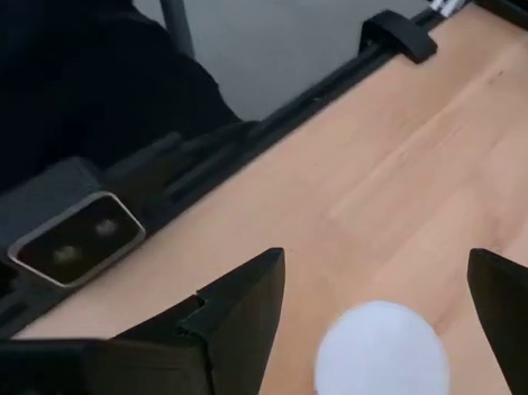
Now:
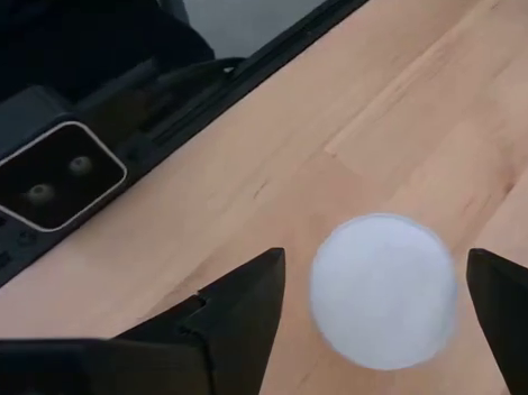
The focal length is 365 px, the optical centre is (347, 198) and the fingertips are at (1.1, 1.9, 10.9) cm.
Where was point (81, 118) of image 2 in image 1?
[112, 189]
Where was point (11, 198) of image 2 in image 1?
[37, 257]
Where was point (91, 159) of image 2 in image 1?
[114, 222]
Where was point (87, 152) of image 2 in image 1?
[112, 215]
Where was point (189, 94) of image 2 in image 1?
[206, 155]
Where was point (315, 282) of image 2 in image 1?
[319, 356]
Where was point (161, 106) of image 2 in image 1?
[181, 166]
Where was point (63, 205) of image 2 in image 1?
[83, 262]
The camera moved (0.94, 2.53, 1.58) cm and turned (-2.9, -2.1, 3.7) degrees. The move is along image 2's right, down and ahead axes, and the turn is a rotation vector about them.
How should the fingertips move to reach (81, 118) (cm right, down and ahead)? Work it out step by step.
Match in image 1: (112, 189)
Lens distortion: small
Without the rotation = (112, 189) rotated by (2.9, 2.1, -3.7) degrees = (129, 185)
Shift in y = 185 - 118 = 67 px
Pixels from centre = 185 - 198 = -13 px
Depth = (focal length * move down - pixels from centre * move ahead) / shift = (365 * 2.53 - (-13) * 1.58) / 67 = (923.45 - (-20.54)) / 67 = 943.99 / 67 = 14.1 cm
Right of the camera = (x - centre x) * depth / focal length = (81 - 347) * 14.1 / 365 = -10.3 cm
Down from the camera = (y - centre y) * depth / focal length = (118 - 198) * 14.1 / 365 = -3.1 cm
From the fingertips = (right, down, depth) - fingertips = (-10.3, -3.1, 14.1) - (1.1, 1.9, 10.9) = (-11.4, -5.0, 3.2) cm
Between the fingers? no
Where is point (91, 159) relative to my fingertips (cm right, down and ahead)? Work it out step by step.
Match in image 1: (114, 222)
Lens distortion: small
Without the rotation = (114, 222) rotated by (2.9, 2.1, -3.7) degrees = (134, 217)
Shift in y = 217 - 159 = 58 px
Pixels from centre = 217 - 198 = 19 px
Depth = (focal length * move down - pixels from centre * move ahead) / shift = (365 * 2.53 - 19 * 1.58) / 58 = (923.45 - 30.02) / 58 = 893.43 / 58 = 15.4 cm
Right of the camera = (x - centre x) * depth / focal length = (91 - 347) * 15.4 / 365 = -10.8 cm
Down from the camera = (y - centre y) * depth / focal length = (159 - 198) * 15.4 / 365 = -1.6 cm
From the fingertips = (right, down, depth) - fingertips = (-10.8, -1.6, 15.4) - (1.1, 1.9, 10.9) = (-11.9, -3.5, 4.5) cm
Between the fingers? no
